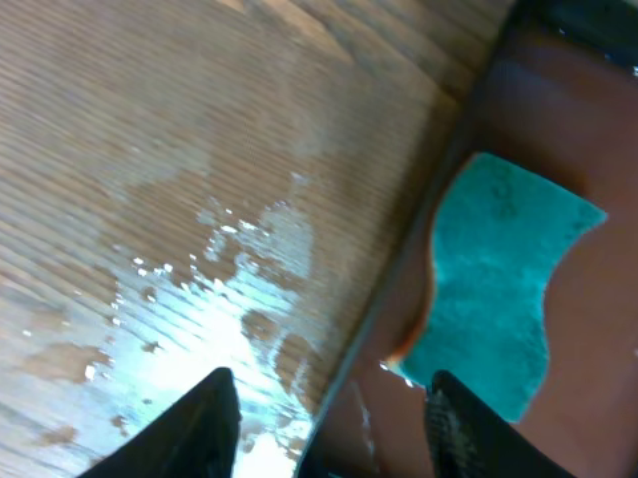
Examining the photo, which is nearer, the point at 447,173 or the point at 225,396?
the point at 225,396

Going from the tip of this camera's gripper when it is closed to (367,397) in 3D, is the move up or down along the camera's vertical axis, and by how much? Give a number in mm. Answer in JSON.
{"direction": "down", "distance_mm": 54}

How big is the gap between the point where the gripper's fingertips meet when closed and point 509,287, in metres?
0.140

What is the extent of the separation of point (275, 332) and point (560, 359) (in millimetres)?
159

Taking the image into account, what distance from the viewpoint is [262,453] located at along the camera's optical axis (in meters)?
0.243

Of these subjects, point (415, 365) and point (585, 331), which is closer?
point (415, 365)

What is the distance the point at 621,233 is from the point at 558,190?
6.7cm

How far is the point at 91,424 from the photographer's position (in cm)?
24.2

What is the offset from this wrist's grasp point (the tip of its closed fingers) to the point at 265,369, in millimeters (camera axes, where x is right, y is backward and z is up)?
(-31, -143, -38)

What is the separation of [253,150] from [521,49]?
15.0 cm

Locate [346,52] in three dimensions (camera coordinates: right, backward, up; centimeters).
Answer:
(1.4, -22.3, 9.7)

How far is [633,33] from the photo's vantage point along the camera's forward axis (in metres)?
0.220

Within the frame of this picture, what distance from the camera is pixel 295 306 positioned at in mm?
235

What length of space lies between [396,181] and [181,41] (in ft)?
0.434

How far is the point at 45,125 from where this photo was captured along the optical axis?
0.226 meters

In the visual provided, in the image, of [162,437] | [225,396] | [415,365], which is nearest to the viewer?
[162,437]

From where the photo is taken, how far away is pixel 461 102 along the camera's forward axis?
0.740 ft

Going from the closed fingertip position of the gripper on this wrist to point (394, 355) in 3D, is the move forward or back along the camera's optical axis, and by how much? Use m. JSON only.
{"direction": "forward", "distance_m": 0.121}

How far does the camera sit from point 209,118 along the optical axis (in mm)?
226

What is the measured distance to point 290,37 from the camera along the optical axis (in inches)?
8.75

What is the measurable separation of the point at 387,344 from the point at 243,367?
80mm

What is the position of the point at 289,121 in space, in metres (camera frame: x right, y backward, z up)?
(-0.015, -0.226, 0.061)

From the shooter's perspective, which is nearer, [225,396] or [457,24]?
[225,396]

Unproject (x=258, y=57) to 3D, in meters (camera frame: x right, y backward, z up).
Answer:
(-0.031, -0.223, 0.094)

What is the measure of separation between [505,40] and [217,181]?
0.168m

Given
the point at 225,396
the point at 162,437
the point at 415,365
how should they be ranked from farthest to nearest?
1. the point at 415,365
2. the point at 225,396
3. the point at 162,437

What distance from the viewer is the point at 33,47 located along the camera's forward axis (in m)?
0.223
